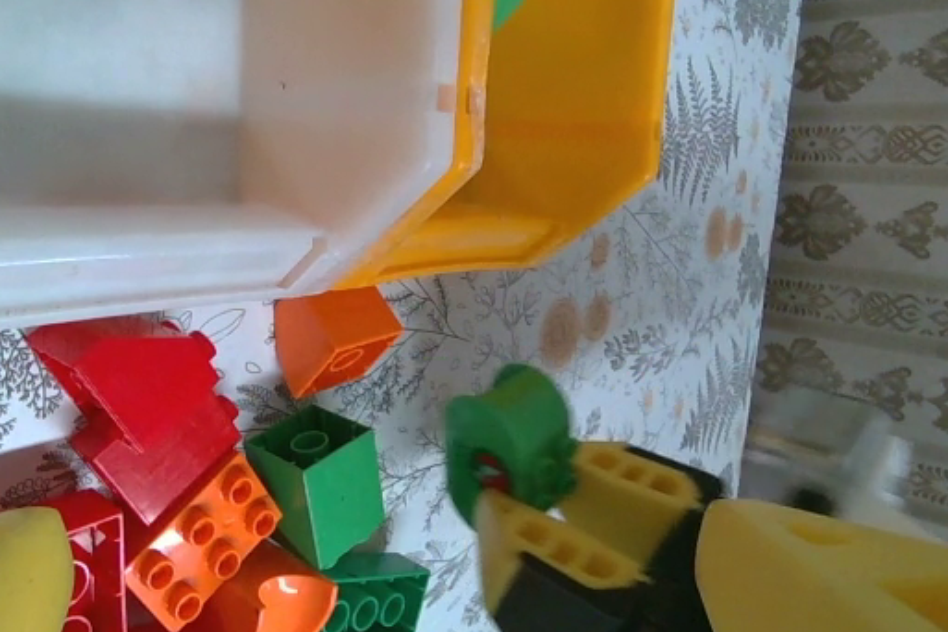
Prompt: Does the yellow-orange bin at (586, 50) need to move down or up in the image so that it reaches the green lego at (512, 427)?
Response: down

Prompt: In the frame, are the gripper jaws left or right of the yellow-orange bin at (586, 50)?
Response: left

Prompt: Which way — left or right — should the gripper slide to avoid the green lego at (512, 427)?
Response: left

